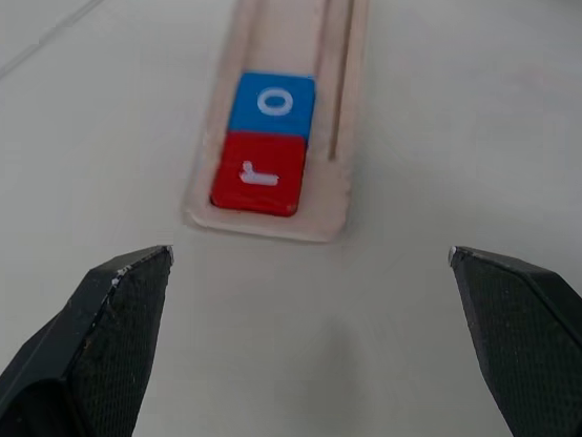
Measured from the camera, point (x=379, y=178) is 14.8 cm away.
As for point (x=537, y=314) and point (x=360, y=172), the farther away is point (x=360, y=172).
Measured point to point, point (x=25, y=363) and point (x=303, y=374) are 7.8 cm apart.
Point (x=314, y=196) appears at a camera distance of 14.6 cm.
